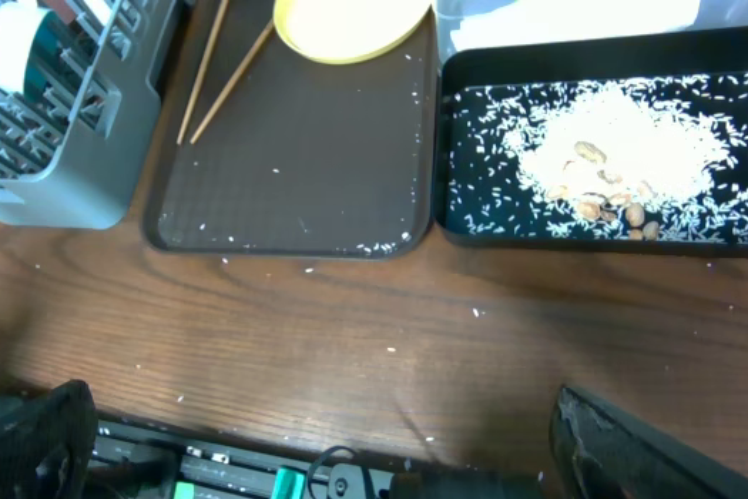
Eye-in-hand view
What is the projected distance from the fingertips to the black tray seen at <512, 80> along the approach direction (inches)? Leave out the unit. 15.3
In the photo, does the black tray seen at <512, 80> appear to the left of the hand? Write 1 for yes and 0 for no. 0
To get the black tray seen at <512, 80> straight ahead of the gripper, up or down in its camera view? up
